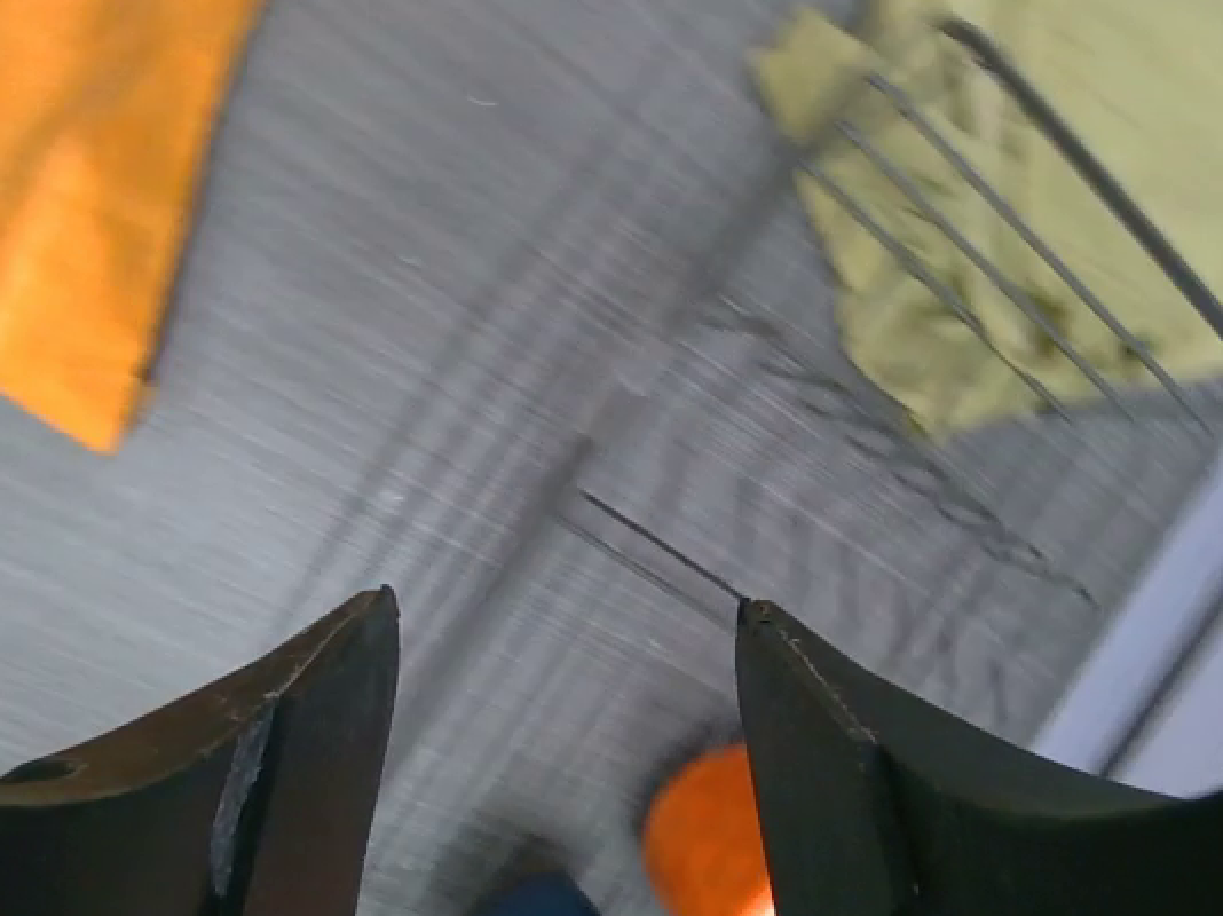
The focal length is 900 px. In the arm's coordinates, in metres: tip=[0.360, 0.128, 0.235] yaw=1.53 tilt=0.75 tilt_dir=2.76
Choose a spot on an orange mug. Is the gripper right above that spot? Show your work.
Orange mug: at (727, 885)
Spot straight below the gripper: (408, 455)
Offset right in the picture ~ 0.103 m
Offset up in the picture ~ -0.154 m
Picture right, in the arm's axes = (cos(yaw), sin(yaw)) = (cos(1.53), sin(1.53)) = (0.041, 0.999)
Picture up, in the arm's axes = (-sin(yaw), cos(yaw)) = (-0.999, 0.041)
Move = offset right * picture right + offset up * picture up = 0.103 * (0.041, 0.999) + (-0.154) * (-0.999, 0.041) = (0.158, 0.097) m
Target = tip + move = (0.360, 0.128) + (0.158, 0.097) = (0.518, 0.225) m
Length of the move = sqrt(0.158**2 + 0.097**2) = 0.185 m
Lined up (within 0.02 m)? 0.185 >= 0.02, so no
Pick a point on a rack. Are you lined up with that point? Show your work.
Rack: at (1082, 211)
Spot straight below the gripper: (408, 455)
Offset right in the picture ~ 0.279 m
Offset up in the picture ~ 0.101 m
Picture right, in the arm's axes = (cos(yaw), sin(yaw)) = (cos(1.53), sin(1.53)) = (0.041, 0.999)
Picture up, in the arm's axes = (-sin(yaw), cos(yaw)) = (-0.999, 0.041)
Move = offset right * picture right + offset up * picture up = 0.279 * (0.041, 0.999) + 0.101 * (-0.999, 0.041) = (-0.089, 0.283) m
Target = tip + move = (0.360, 0.128) + (-0.089, 0.283) = (0.271, 0.411) m
Length of the move = sqrt((-0.089)**2 + 0.283**2) = 0.297 m
Lined up (within 0.02 m)? 0.297 >= 0.02, so no
